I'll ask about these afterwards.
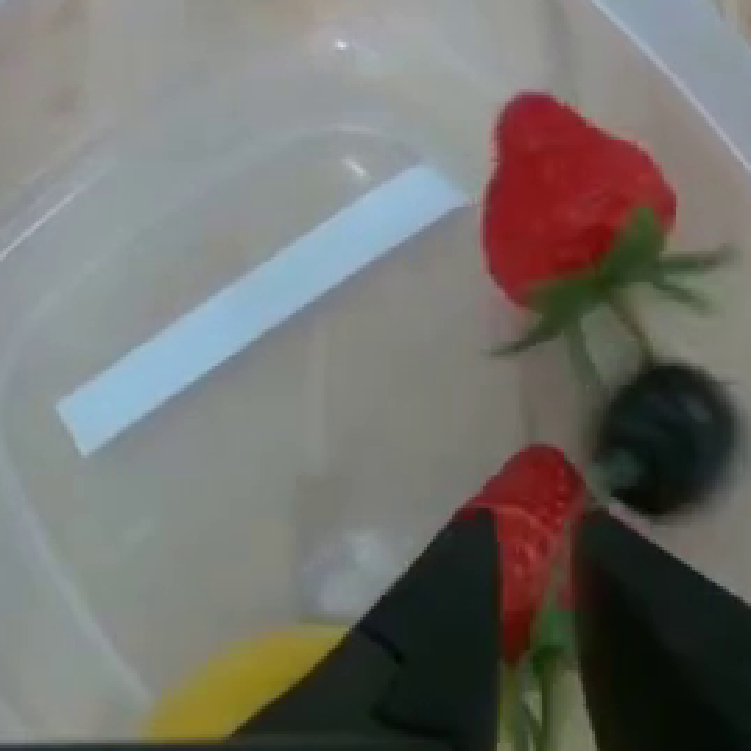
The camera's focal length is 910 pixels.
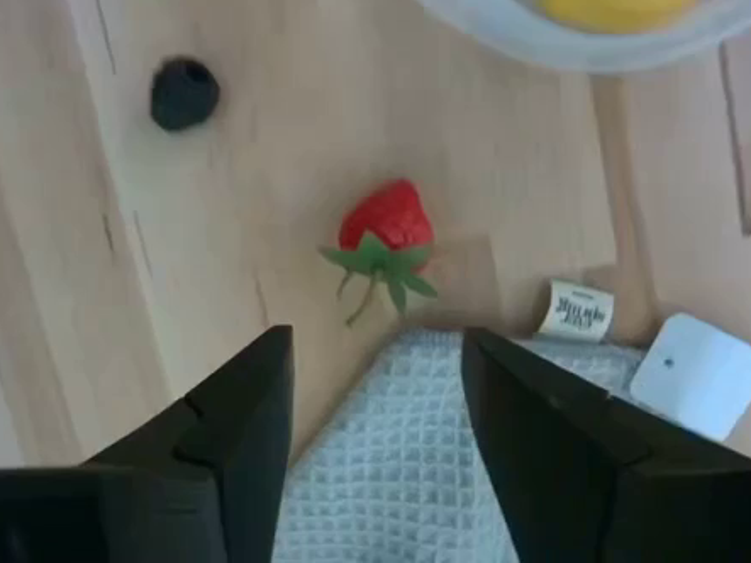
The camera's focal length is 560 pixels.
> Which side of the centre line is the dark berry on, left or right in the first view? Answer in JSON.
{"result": "right"}
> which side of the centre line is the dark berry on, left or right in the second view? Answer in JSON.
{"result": "left"}
